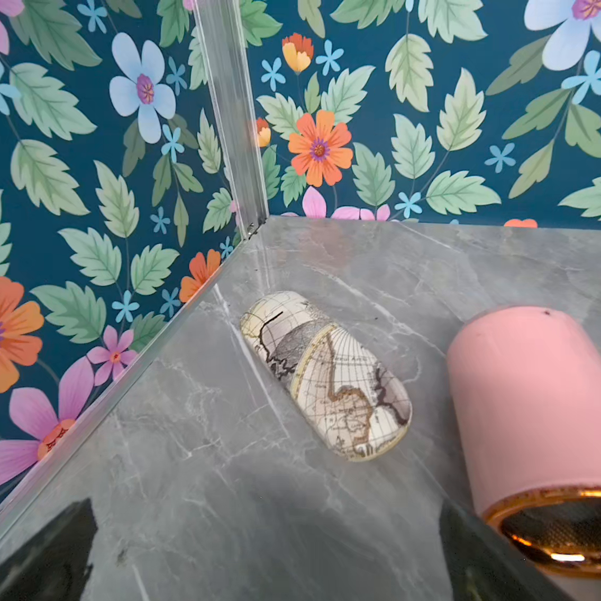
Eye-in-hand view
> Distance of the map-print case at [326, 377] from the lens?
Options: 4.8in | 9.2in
9.2in
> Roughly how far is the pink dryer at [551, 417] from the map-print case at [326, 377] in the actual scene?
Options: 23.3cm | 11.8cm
11.8cm
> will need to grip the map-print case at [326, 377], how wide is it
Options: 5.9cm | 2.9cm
5.9cm
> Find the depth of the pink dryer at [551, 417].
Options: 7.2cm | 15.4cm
15.4cm
